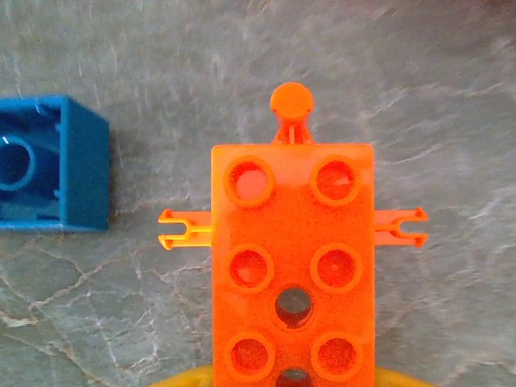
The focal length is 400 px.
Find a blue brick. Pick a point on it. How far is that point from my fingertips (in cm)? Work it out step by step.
Where the fingertips would meet: at (301, 386), depth ≈ 9.3 cm
Blue brick: at (40, 148), depth ≈ 9.8 cm
Forward = object depth - fingertip depth = 9.8 - 9.3 = 0.5 cm
Right of the fingertips ≈ -6.6 cm
Down from the fingertips ≈ -5.8 cm
Distance = √(forward² + right² + down²) = √(0.5² + (-6.6)² + (-5.8)²) = 8.8 cm
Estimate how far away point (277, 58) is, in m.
0.114
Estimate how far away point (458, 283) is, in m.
0.109
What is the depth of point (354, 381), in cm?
7.3
